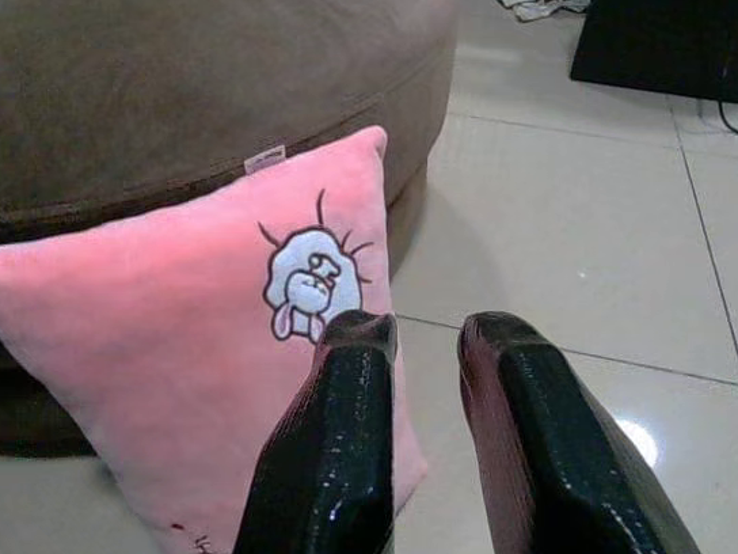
Which is nearer to us in this shot, the surface at (160, 408) or the surface at (540, 417)?
The surface at (540, 417)
Find the depth of the surface at (319, 87).
43.9 cm
How far from the surface at (612, 169) is the surface at (540, 417)?
102.1 cm
From where the camera sits, does the surface at (699, 265) lie nearer than the surface at (612, 169)?
Yes
distance camera the surface at (215, 200)
34.7 cm
